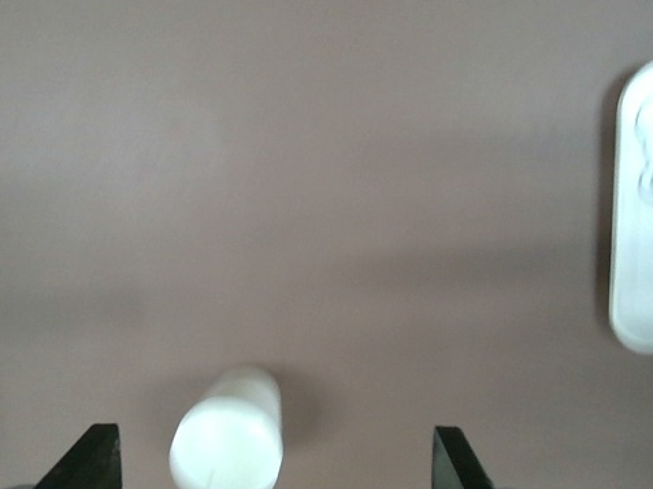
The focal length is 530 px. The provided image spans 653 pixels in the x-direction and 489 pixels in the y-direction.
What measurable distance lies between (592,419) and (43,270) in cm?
47.7

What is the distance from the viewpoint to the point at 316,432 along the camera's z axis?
1.488 ft

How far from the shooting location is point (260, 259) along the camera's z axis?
0.426m

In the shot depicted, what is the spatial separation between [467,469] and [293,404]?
1.117 ft

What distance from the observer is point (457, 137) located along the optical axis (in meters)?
0.411

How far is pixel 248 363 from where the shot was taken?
0.442 m

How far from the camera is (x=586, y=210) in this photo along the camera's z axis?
1.386ft

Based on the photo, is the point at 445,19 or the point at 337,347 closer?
the point at 445,19

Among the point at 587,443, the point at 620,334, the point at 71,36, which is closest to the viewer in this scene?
the point at 71,36

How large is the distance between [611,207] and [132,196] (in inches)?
14.87

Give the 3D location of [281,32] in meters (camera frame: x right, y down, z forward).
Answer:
(-0.034, -0.158, 0.396)

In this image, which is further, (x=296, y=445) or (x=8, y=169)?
(x=296, y=445)

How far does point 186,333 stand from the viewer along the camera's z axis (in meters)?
0.436

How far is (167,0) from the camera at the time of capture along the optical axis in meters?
0.390

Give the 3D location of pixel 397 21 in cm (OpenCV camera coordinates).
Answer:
(5.2, -16.5, 39.6)

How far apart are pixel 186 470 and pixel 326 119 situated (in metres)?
0.274

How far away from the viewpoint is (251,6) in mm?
392

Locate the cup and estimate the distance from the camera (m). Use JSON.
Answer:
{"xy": [226, 445], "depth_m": 0.370}
